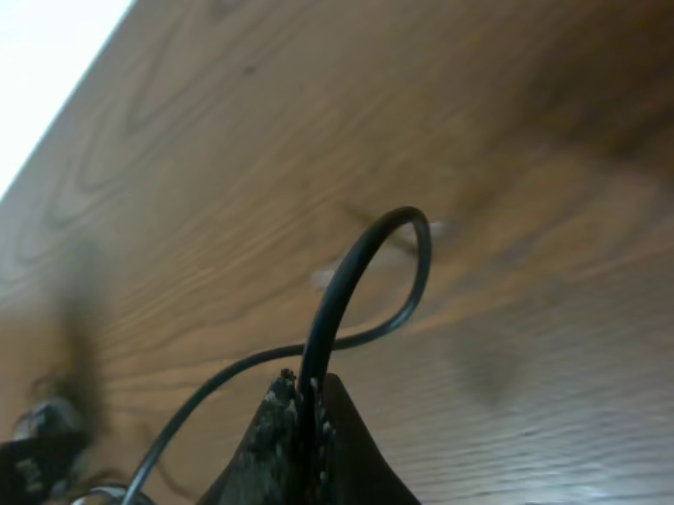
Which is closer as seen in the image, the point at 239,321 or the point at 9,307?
the point at 239,321

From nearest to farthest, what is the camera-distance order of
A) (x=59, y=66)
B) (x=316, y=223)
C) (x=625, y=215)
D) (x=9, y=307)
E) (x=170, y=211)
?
(x=625, y=215) → (x=316, y=223) → (x=170, y=211) → (x=59, y=66) → (x=9, y=307)

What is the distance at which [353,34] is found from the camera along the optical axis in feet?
0.82

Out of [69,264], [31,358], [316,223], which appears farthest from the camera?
[31,358]

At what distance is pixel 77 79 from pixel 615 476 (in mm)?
531

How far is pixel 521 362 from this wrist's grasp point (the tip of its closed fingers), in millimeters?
133

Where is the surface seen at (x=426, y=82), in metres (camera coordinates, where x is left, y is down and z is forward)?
(-0.042, -0.082, 0.223)

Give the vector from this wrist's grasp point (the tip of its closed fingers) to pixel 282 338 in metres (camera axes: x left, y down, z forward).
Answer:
(0.024, 0.018, 0.181)

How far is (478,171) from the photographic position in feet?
0.68

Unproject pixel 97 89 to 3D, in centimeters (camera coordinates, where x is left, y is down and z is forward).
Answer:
(23.6, -16.2, 42.8)

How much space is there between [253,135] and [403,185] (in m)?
0.12

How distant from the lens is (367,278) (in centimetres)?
24.0

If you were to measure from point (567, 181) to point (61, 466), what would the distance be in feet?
1.47

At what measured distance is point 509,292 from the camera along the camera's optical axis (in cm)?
19.9

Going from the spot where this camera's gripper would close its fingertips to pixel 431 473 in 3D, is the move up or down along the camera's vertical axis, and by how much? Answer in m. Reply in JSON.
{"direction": "down", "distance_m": 0.069}

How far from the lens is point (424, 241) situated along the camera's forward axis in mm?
221

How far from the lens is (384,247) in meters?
0.23

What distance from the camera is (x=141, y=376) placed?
371 millimetres

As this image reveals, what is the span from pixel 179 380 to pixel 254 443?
0.30 meters

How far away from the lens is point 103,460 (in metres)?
0.41

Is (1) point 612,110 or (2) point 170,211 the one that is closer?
(1) point 612,110

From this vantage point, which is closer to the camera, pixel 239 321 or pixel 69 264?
pixel 239 321

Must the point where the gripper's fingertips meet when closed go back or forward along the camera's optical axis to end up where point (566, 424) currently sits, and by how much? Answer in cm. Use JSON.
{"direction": "forward", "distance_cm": 9.1}

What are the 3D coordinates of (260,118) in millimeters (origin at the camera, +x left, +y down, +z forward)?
(50, -87, 291)

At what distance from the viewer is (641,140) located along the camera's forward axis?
6.82 inches

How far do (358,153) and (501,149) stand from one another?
0.07m

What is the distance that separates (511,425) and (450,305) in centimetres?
5.6
